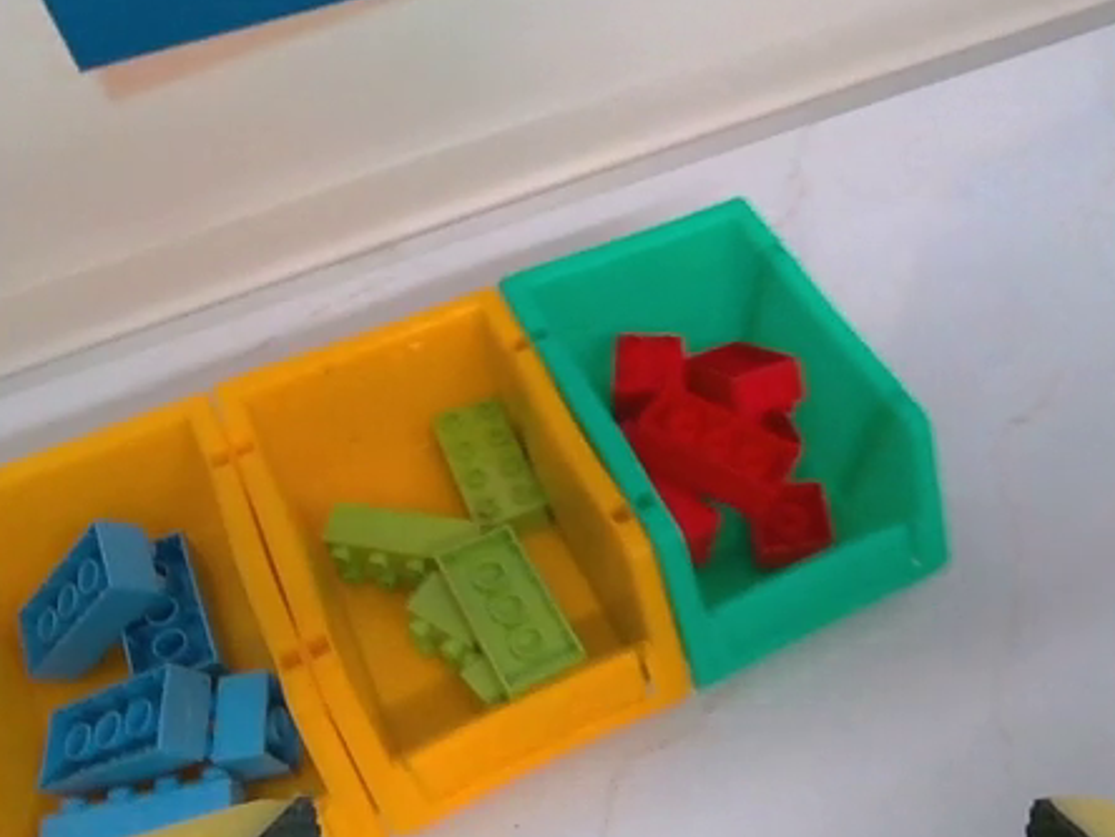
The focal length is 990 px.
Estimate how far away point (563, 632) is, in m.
0.371
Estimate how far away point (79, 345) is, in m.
0.500
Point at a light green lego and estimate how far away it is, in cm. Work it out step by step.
Position in the image: (495, 481)
Opposite edges: (458, 484), (522, 455)
Size in pixels = sqrt((522 - 458)^2 + (484 - 455)^2) = 70 px
True size: about 3.0 cm
Depth = focal length * true size / size in pixels = 990 * 3.0 / 70 = 42.4 cm
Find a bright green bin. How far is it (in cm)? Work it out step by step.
Position in the image: (714, 280)
Opposite edges: (651, 228), (844, 615)
Size in pixels = sqrt((844 - 651)^2 + (615 - 228)^2) = 432 px
True size: about 18.4 cm
Depth = focal length * true size / size in pixels = 990 * 18.4 / 432 = 42.2 cm
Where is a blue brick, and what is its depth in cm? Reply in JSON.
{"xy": [101, 589], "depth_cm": 36.0}
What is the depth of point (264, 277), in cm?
52.5
